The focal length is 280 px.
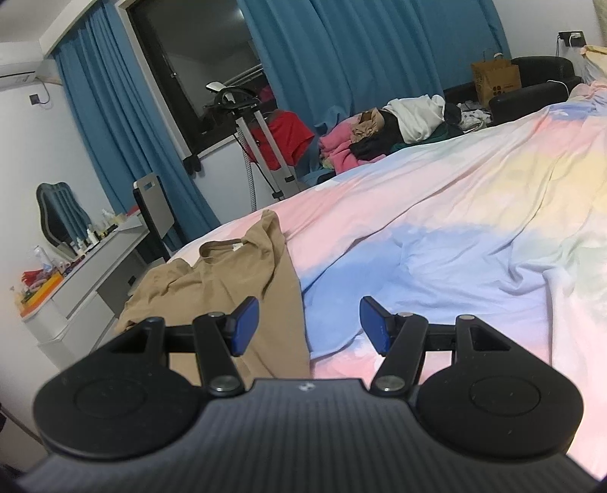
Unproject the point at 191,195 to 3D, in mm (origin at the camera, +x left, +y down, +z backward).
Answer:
(770, -275, -1740)

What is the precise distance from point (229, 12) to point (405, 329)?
2065 millimetres

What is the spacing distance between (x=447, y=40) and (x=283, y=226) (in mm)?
1586

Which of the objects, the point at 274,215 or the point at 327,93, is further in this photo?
the point at 327,93

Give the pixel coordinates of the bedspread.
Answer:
(436,228)

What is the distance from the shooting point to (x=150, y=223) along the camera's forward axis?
4.224 feet

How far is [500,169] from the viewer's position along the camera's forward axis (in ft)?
1.453

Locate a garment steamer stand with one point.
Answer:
[250,133]

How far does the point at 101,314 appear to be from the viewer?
104.5cm

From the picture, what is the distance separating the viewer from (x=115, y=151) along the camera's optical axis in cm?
159.7

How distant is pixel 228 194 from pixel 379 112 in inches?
44.04

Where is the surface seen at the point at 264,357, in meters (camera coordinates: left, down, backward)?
(0.053, 0.149, -0.324)

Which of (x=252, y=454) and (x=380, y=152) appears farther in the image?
(x=380, y=152)

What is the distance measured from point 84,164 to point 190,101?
3.028 ft

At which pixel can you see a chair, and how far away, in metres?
[152,205], 1.337 metres

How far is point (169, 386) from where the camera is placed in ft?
0.166

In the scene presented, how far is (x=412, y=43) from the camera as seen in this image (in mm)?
1283

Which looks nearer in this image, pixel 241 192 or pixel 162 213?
pixel 162 213

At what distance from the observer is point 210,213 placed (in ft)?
6.082

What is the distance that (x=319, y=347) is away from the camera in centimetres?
31.4
